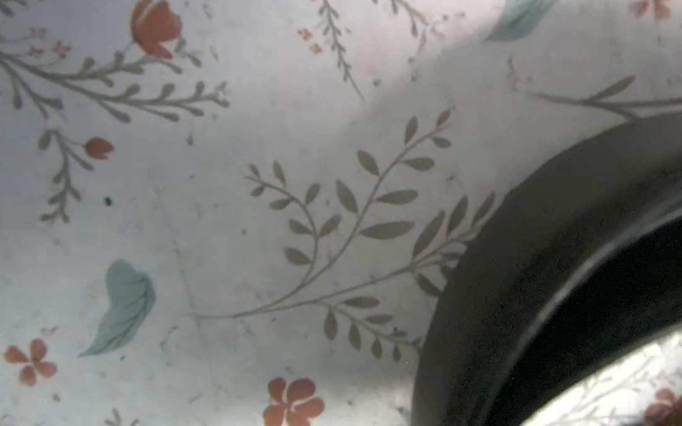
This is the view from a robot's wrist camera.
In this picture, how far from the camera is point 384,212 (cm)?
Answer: 10.5 centimeters
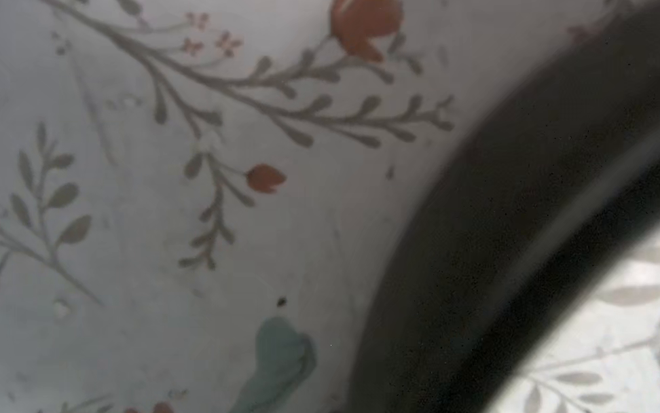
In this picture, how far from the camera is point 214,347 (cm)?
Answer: 9.3 centimeters
